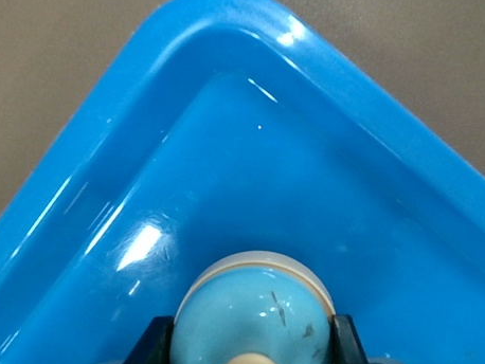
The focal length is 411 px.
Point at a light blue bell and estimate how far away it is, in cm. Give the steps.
Position in the image: (250, 335)
Endpoints: (171, 351), (331, 337)
Span in pixels = √((331 - 171)² + (351 - 337)²) = 161 px
True span ≈ 5.3 cm
Distance from the camera = focal length × true span / span in pixels = 411 × 5.3 / 161 = 13.5 cm
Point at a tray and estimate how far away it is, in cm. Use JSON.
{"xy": [287, 172], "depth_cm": 17.1}
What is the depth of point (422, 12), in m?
0.166
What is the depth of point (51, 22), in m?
0.168
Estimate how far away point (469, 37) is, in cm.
16.7
